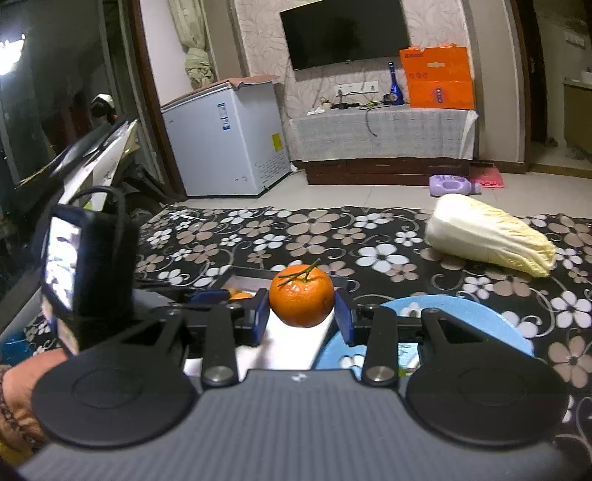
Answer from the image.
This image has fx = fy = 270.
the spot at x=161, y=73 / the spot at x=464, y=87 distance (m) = 2.33
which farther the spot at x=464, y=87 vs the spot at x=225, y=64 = spot at x=225, y=64
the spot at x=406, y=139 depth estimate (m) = 1.54
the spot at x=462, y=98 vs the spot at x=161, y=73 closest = spot at x=462, y=98
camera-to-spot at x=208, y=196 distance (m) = 2.27
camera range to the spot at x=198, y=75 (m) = 2.15
